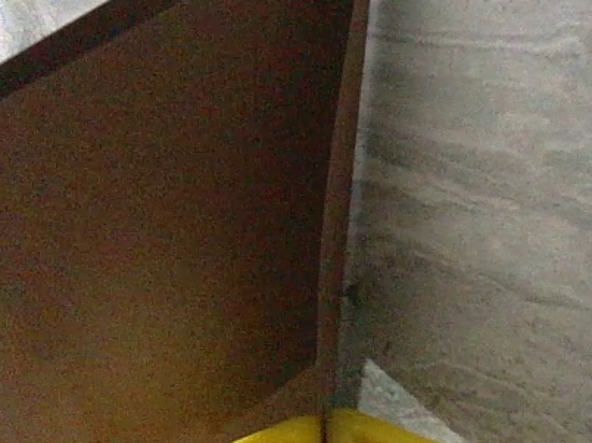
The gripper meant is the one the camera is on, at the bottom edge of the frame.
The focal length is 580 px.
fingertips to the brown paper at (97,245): 4.8 cm
